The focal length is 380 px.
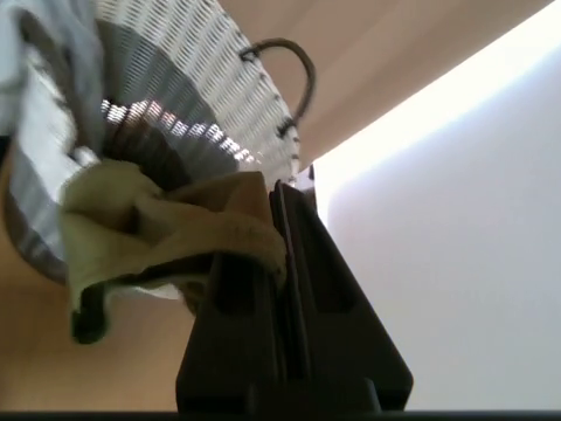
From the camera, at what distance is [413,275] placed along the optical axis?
83.5cm

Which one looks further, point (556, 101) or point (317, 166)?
point (317, 166)

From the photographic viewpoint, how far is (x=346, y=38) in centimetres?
74.2

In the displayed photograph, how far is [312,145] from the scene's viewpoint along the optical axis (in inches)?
39.36

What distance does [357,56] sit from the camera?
776 millimetres

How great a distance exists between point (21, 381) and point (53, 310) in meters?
0.118

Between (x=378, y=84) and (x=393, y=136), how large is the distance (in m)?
0.134

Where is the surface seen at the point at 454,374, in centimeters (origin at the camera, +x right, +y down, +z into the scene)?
(32.5, 31.0, 74.9)

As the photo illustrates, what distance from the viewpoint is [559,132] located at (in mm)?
663

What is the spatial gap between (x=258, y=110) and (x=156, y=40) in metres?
0.223

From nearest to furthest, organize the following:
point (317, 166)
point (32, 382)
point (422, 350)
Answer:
point (32, 382) < point (422, 350) < point (317, 166)

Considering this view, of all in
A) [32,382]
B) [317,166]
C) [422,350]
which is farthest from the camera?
[317,166]

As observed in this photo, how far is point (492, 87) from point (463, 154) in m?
0.130

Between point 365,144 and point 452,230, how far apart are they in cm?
30.4

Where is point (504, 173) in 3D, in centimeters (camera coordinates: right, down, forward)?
(39.8, -6.6, 72.2)

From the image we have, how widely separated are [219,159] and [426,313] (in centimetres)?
52.2

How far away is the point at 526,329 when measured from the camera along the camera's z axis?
2.219 ft

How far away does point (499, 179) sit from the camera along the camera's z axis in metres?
0.726

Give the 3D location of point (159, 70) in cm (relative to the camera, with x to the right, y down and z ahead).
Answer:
(-20.6, -23.7, 62.8)

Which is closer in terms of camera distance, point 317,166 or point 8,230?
point 8,230

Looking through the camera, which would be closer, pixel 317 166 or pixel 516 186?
pixel 516 186

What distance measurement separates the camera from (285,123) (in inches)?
19.84

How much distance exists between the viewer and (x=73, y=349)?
2.076 feet
